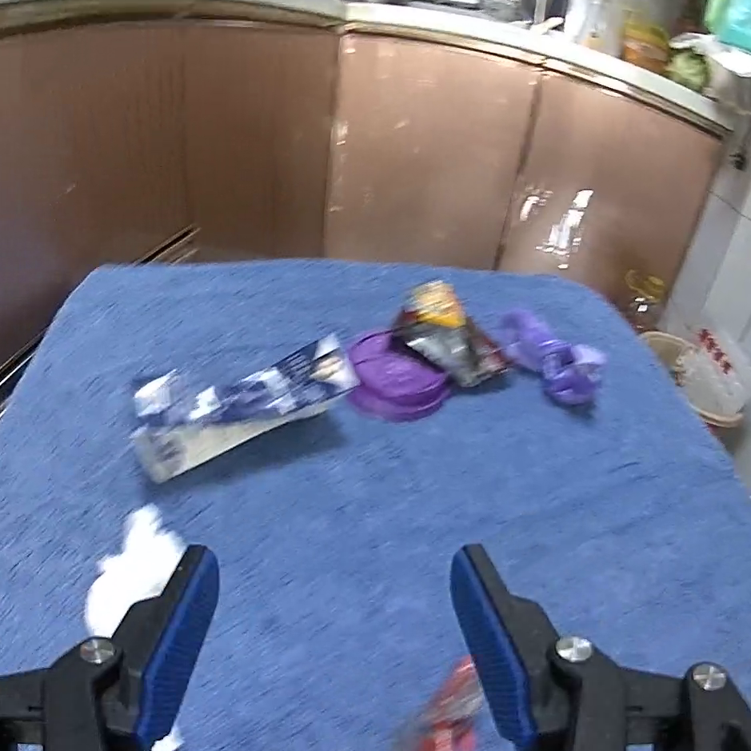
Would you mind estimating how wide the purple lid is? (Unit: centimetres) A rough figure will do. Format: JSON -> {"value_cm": 8}
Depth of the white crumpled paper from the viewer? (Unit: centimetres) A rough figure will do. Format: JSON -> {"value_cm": 21}
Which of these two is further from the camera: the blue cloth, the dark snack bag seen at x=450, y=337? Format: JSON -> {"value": "dark snack bag"}
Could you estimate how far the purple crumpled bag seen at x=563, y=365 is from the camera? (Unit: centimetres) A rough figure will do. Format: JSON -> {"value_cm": 36}
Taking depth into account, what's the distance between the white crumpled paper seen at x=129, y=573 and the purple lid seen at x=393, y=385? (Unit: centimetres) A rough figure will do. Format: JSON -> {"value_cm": 21}
